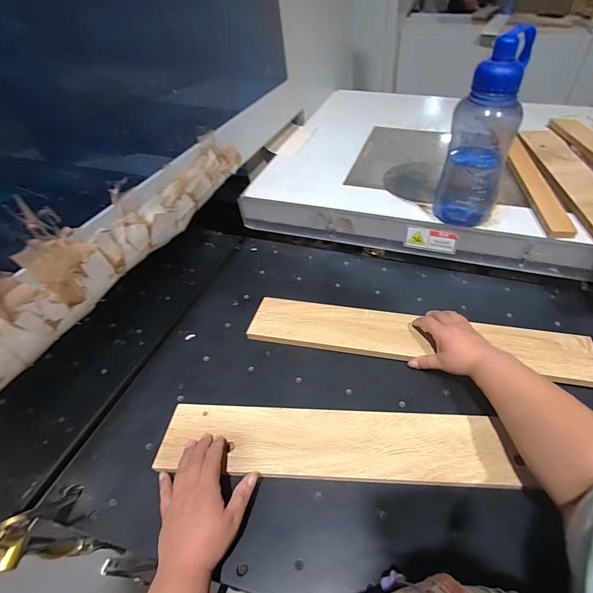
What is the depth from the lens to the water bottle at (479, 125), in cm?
53.3
